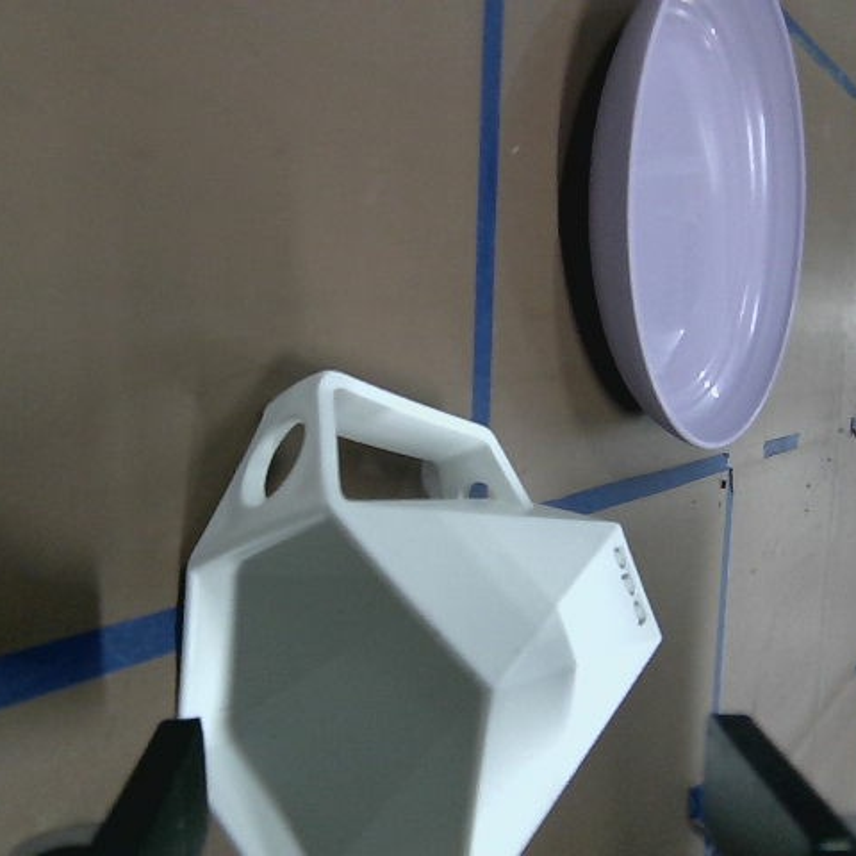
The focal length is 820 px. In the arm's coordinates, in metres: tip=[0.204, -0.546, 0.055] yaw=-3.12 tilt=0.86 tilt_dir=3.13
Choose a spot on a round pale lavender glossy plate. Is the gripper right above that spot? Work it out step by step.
Round pale lavender glossy plate: pixel (698, 182)
Going straight down, the gripper lands at: (459, 727)
Offset right in the image ≈ 0.248 m
Offset up in the image ≈ 0.139 m
Image right, in the arm's axes = (cos(yaw), sin(yaw)) = (cos(-3.12), sin(-3.12)) = (-1.000, -0.022)
Image up, in the arm's axes = (-sin(yaw), cos(yaw)) = (0.022, -1.000)
Move = offset right × image right + offset up × image up = 0.248 × (-1.000, -0.022) + 0.139 × (0.022, -1.000) = (-0.245, -0.144) m
New position = tip + move = (0.204, -0.546) + (-0.245, -0.144) = (-0.041, -0.690) m
Distance to move = √((-0.245)² + (-0.144)²) = 0.284 m
Lined up (within 0.02 m)? 0.284 ≥ 0.02, so no
